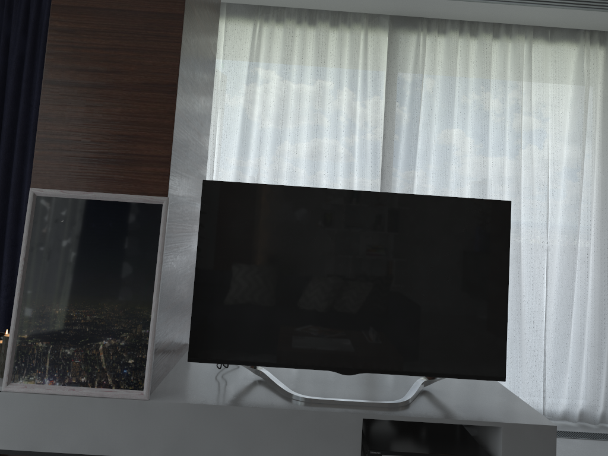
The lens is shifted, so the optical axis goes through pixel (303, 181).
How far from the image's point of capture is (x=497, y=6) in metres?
3.21

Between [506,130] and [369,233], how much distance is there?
1881mm

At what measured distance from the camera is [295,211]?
2068mm

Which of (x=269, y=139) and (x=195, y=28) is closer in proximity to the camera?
(x=195, y=28)

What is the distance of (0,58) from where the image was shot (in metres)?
3.33

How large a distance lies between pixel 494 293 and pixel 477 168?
152cm

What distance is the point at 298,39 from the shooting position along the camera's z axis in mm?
3552

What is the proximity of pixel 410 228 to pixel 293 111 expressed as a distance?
1650mm

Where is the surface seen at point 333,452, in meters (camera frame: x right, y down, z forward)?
(0.10, 0.93, 1.79)

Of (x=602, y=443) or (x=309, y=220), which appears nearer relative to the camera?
(x=309, y=220)

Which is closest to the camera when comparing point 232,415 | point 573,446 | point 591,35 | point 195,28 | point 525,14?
point 232,415

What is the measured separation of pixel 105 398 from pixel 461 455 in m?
1.24

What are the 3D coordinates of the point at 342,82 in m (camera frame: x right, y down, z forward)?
(0.26, -0.66, 3.50)

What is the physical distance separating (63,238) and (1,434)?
2.24ft

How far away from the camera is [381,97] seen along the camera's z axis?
3.50 meters

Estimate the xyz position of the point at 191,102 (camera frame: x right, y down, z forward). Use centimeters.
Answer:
(-48, -33, 222)

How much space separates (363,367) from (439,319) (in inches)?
13.8

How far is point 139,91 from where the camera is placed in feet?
6.37

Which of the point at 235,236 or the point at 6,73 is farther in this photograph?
the point at 6,73

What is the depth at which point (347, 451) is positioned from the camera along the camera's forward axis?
1.80m

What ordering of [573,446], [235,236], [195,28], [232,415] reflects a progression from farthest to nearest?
1. [573,446]
2. [195,28]
3. [235,236]
4. [232,415]

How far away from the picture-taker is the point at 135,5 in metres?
1.97

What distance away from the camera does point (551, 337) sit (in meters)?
3.38
